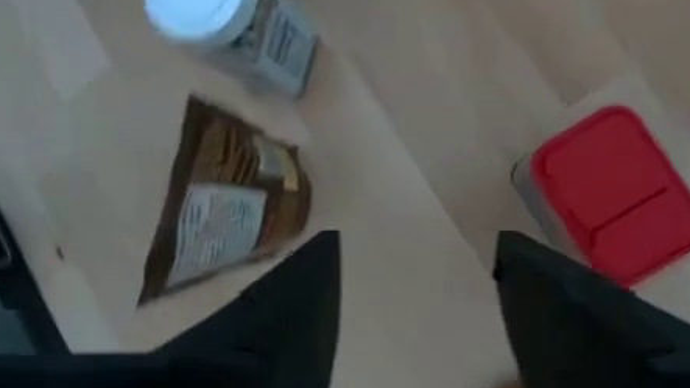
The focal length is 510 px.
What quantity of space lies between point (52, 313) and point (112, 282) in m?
0.047

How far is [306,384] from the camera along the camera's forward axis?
0.076 meters

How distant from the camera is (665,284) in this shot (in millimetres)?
265

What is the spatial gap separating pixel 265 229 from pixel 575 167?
0.497 ft

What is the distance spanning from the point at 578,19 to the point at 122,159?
29.1cm

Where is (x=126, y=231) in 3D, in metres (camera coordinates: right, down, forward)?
(-0.137, 0.023, 0.330)

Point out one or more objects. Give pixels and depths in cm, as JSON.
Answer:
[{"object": "red tin", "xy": [619, 194], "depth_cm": 19.6}]

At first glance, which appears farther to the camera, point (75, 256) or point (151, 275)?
point (75, 256)

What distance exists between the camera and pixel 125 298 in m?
0.329

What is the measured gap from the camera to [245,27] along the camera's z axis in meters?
0.212

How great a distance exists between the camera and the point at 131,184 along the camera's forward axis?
33.0cm

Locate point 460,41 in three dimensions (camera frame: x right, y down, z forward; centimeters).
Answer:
(6.8, -8.9, 28.9)

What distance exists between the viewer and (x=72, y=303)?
33.7 centimetres

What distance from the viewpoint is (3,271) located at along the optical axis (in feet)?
1.085

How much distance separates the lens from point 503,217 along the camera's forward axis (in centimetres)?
28.3

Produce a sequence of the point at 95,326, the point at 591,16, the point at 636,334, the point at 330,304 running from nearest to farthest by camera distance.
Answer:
the point at 636,334
the point at 330,304
the point at 591,16
the point at 95,326

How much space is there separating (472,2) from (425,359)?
0.207 meters

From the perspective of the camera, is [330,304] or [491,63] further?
[491,63]
